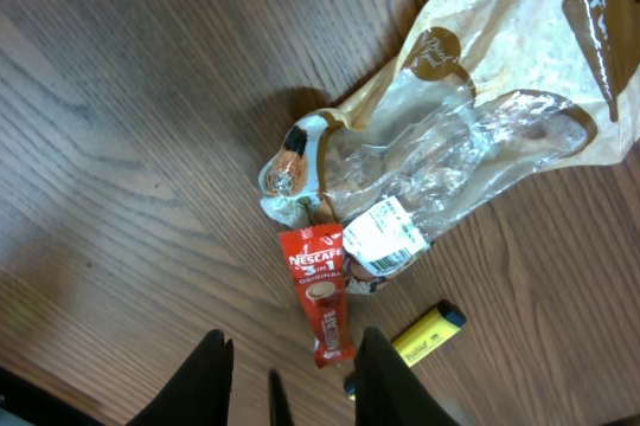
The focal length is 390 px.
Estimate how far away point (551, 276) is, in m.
0.28
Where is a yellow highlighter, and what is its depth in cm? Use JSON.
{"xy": [445, 320], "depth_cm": 28.2}
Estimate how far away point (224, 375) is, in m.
0.09
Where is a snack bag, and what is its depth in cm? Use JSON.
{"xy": [516, 94], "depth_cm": 17.9}
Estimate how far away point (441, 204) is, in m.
0.21
